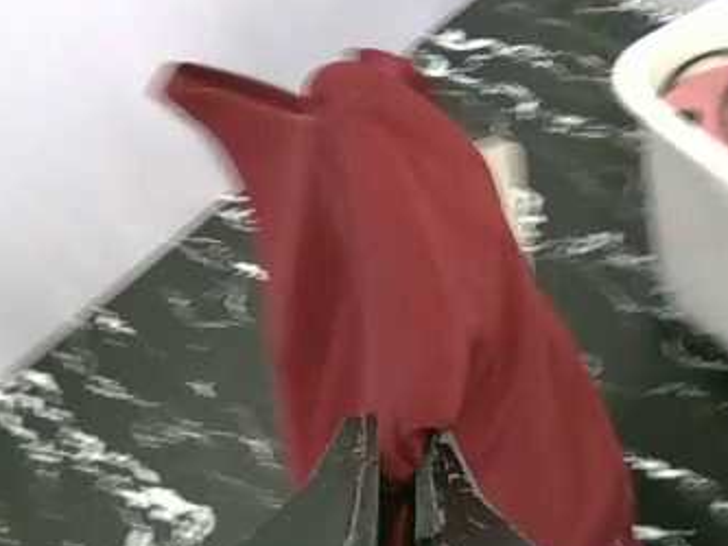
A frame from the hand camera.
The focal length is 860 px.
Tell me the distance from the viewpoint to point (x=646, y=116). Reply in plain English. In camera coordinates, point (x=646, y=116) has a depth of 41.0 cm.
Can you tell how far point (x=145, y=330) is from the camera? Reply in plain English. The camera is separated from point (x=145, y=330) by 62.4 cm.
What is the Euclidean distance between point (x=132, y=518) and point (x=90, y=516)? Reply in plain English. The straight-line distance between point (x=132, y=518) and point (x=90, y=516) is 2.9 cm.
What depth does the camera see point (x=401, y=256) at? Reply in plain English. Point (x=401, y=256) has a depth from the camera of 14.8 cm.
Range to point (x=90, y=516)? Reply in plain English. Point (x=90, y=516) is at a depth of 52.9 cm.
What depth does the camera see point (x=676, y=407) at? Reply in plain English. From the viewpoint of this photo, point (x=676, y=407) is 48.6 cm away.
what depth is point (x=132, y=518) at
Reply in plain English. By my estimate, point (x=132, y=518) is 52.1 cm from the camera.
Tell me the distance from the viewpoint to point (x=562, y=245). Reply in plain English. Measured from the camera, point (x=562, y=245) is 58.9 cm away.
